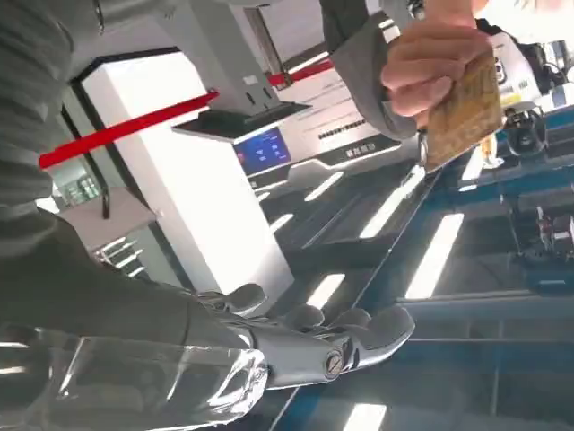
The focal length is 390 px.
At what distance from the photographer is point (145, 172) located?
3367mm

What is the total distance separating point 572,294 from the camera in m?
1.975

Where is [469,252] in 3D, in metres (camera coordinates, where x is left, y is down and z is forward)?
(-1.584, 0.322, 3.249)

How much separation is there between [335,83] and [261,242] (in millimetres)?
3964

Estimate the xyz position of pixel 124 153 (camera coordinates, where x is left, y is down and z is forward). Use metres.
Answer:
(1.392, -0.529, 3.433)

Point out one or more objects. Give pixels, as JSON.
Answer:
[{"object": "card", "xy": [465, 108]}]

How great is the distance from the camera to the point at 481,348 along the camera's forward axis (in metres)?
2.160

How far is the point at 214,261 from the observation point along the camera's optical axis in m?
3.454

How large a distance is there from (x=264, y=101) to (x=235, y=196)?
222.3 cm

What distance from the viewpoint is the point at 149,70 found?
3.253 m

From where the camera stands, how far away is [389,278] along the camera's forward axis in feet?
10.550

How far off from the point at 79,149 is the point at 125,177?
7.983ft

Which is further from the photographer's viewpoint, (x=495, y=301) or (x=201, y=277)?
(x=201, y=277)

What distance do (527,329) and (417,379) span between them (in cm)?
78.7

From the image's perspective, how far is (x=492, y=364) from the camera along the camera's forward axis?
7.077 ft

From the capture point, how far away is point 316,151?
23.812 ft

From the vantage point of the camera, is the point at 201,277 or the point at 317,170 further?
the point at 317,170
